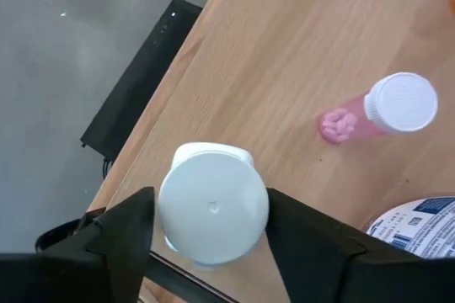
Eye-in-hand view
How much left-right adjustment before the fingers are lined up with the pink vial at (377, 110)?

right 0.071m

Report the pink vial at (377, 110)'s offset above or below the gripper's aim line in the gripper frame.

up 0.033m

How far does the hand need to go straight ahead to be even with the pink vial at (377, 110)?

0.020m

Estimate the distance between the camera and the white-capped bottle at (212, 211).

0.089m

